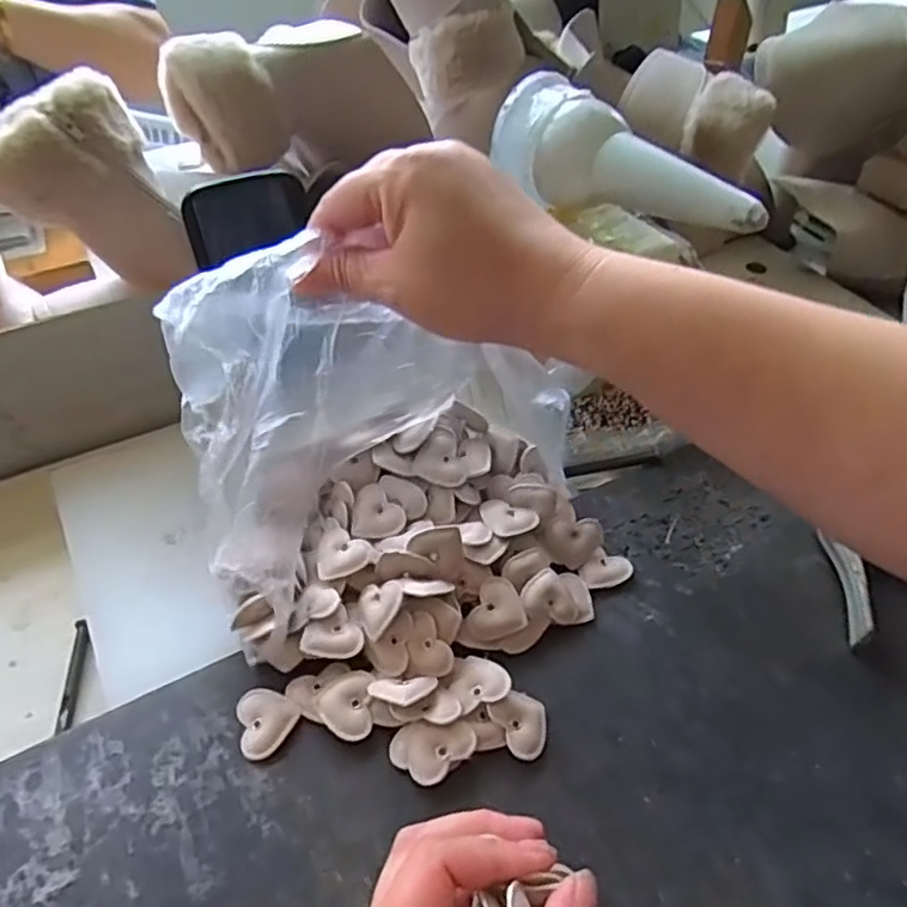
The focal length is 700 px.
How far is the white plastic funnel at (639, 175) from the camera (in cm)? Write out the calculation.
Opposite edges: (518, 83), (753, 233)
Physical size ≈ 18.1 cm
Size in the image = √((753 - 518)² + (233 - 83)²) = 279 px
Depth = focal length × physical size / size in the image = 700 × 18.1 / 279 = 45.4 cm
